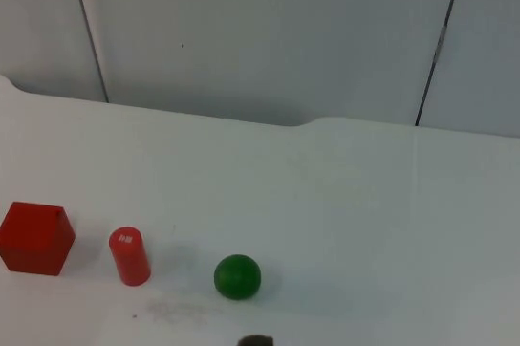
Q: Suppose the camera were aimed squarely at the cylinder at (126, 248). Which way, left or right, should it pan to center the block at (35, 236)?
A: Left.
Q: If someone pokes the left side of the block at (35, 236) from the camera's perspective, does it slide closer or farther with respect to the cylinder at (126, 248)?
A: Closer.
